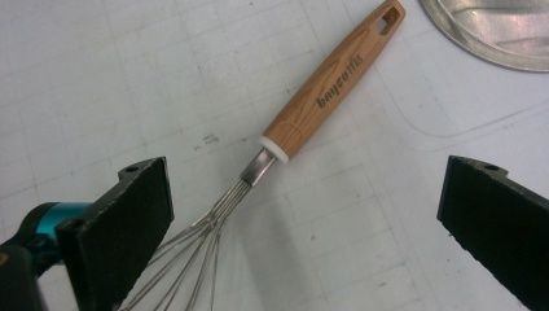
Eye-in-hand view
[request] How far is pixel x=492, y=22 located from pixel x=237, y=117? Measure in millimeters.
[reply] 165 millimeters
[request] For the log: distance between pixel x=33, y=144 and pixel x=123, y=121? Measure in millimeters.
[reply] 59 millimeters
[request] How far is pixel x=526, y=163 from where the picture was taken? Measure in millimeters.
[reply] 157 millimeters
